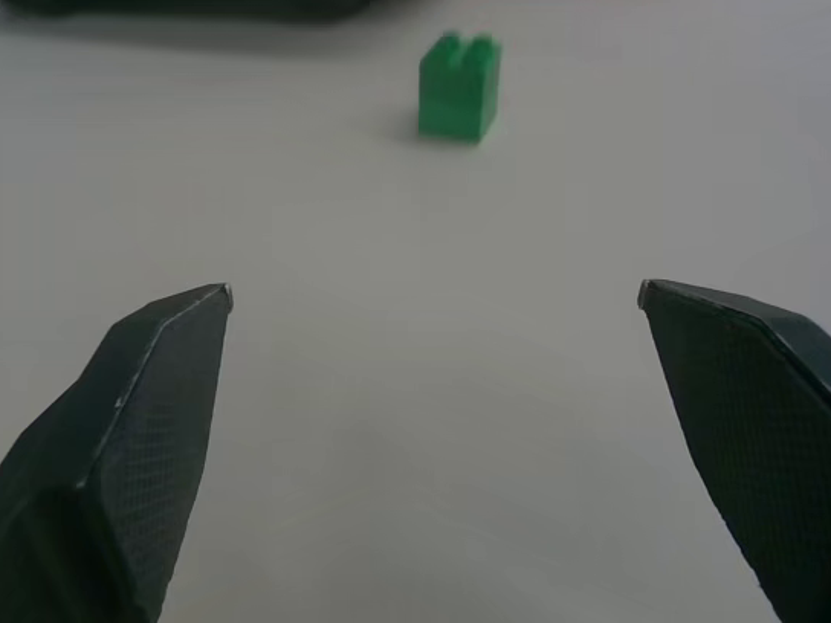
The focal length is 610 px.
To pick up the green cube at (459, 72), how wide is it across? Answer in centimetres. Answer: 3.2 centimetres
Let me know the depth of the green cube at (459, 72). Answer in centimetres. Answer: 23.9 centimetres
